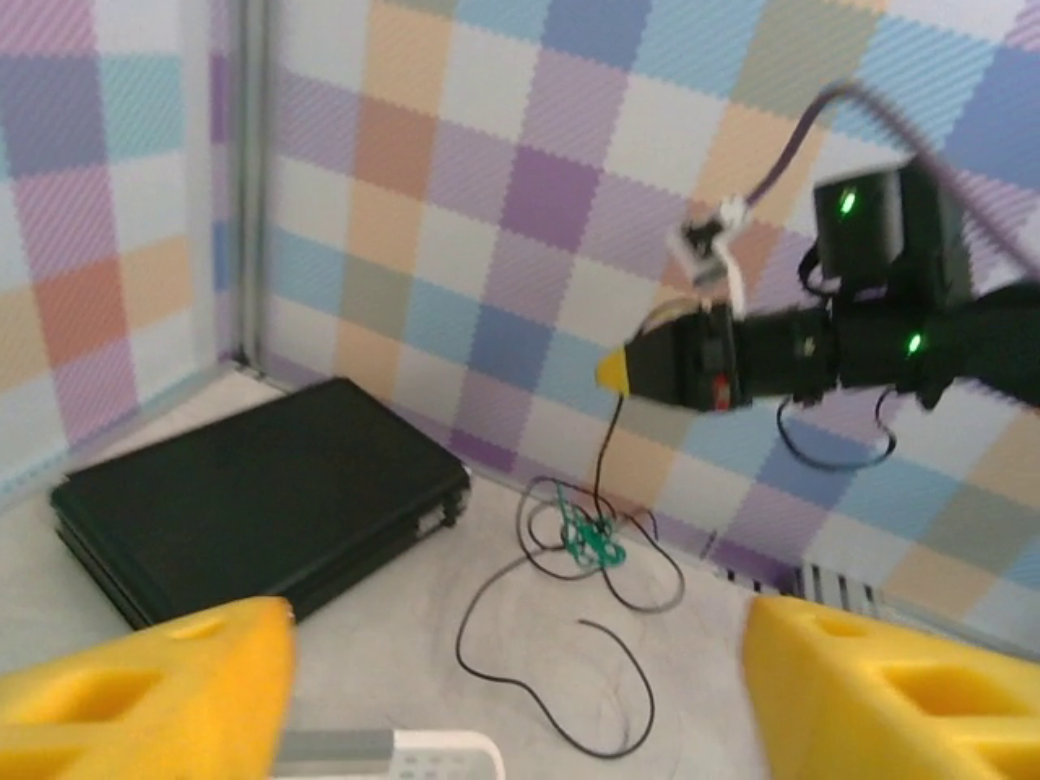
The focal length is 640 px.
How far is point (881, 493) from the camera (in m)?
0.66
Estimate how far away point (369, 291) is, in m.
0.76
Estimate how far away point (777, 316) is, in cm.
38.9
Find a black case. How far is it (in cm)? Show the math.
Position in the image: (290, 496)
Edges: (95, 579), (446, 451)
Apparent span = sqrt((446 - 95)^2 + (579 - 451)^2) = 374 px
Physical span ≈ 30.5 cm
Distance from the camera = focal length * physical span / apparent span = 640 * 30.5 / 374 = 52.2 cm
